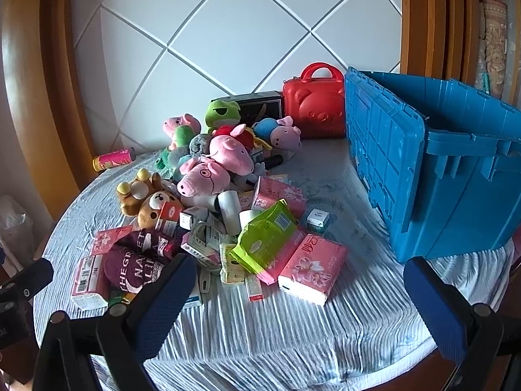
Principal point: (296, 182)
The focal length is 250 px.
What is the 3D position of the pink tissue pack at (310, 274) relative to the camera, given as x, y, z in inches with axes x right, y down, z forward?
[0.8, 5.8, 15.6]

